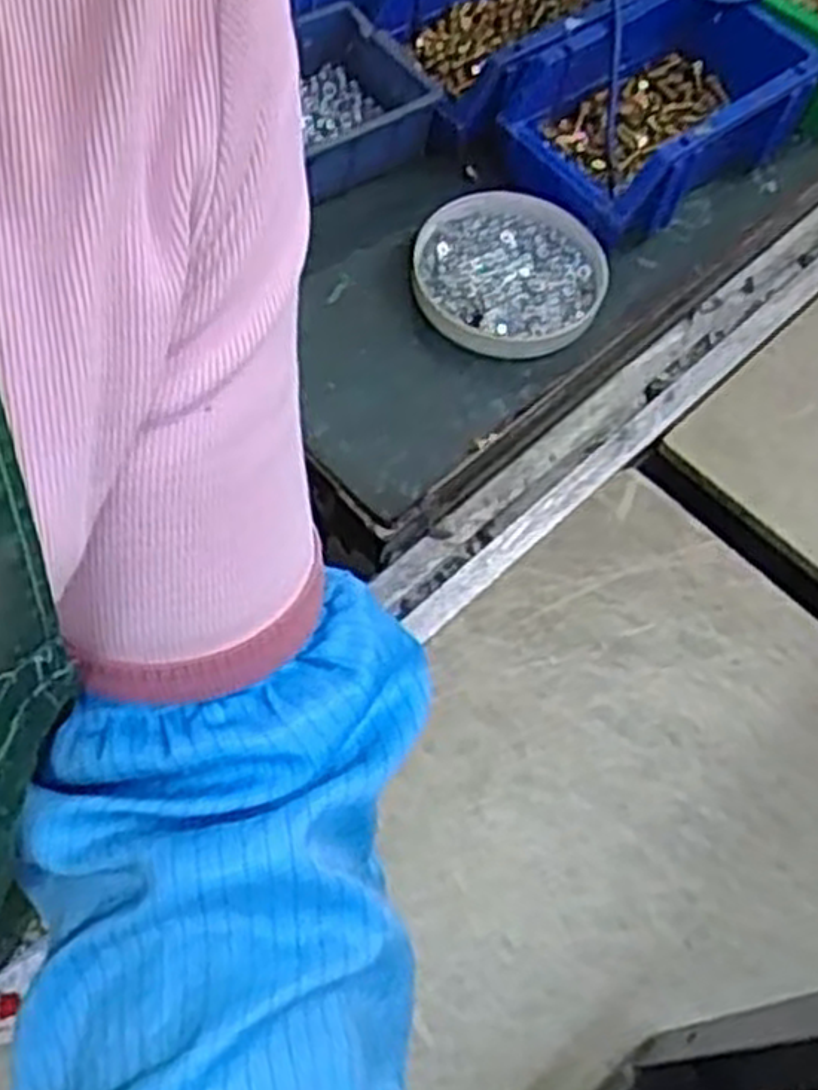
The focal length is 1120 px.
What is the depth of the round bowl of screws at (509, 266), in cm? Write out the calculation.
Opposite edges: (410, 275), (609, 275)
Real size ≈ 10.9 cm
Size in pixels = 609 − 410 = 199 px
Depth = focal length × real size / size in pixels = 1120 × 10.9 / 199 = 61.3 cm
